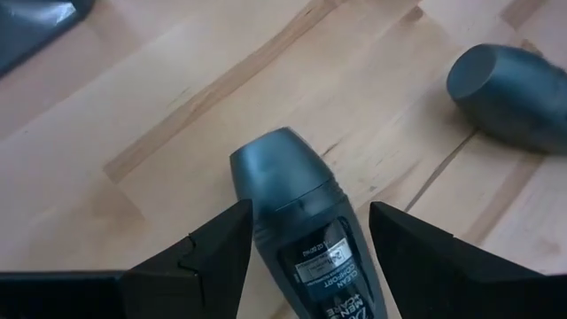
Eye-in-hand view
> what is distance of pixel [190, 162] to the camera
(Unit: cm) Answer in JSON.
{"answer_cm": 15.1}
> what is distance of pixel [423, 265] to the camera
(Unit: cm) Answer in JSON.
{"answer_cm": 7.2}
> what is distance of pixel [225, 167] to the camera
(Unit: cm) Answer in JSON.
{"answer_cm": 15.3}
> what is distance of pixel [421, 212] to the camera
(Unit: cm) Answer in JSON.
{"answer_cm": 16.1}
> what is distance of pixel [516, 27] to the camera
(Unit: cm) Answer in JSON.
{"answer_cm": 20.4}
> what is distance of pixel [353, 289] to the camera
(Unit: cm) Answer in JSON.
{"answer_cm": 11.6}
